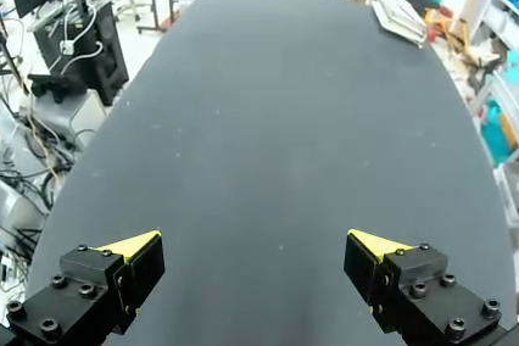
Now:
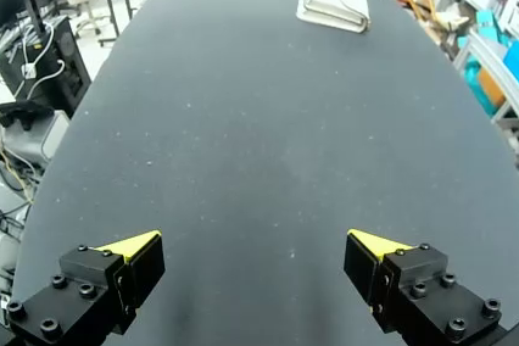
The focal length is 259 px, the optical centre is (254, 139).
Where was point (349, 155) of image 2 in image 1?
[347, 174]
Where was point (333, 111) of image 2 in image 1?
[341, 134]
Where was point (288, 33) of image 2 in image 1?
[316, 52]
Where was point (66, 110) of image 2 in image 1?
[98, 89]
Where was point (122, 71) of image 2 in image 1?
[162, 69]
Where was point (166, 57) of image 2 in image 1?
[202, 63]
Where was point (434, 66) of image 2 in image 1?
[447, 103]
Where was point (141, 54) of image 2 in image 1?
[181, 56]
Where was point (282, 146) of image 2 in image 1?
[290, 158]
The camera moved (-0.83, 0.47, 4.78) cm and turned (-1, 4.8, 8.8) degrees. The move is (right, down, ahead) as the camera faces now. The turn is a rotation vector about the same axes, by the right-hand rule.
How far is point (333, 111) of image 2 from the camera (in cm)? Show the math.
Match in image 1: (341, 134)
Lens distortion: small
Without the rotation = (341, 134) rotated by (1, -4.8, -8.8) degrees = (316, 118)
Disparity in x = 316 - 333 = -17 px
Pixels from centre = 316 - 254 = 62 px
Depth = (focal length * move right - pixels from centre * move ahead) / disparity = (259 * (-0.83) - 62 * 4.78) / (-17) = (-214.97 - 296.36) / (-17) = -511.33 / (-17) = 30.1 cm
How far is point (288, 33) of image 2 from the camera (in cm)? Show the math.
Match in image 1: (316, 52)
Lens distortion: too large to triangulate
Estimated depth ~ 42.2 cm
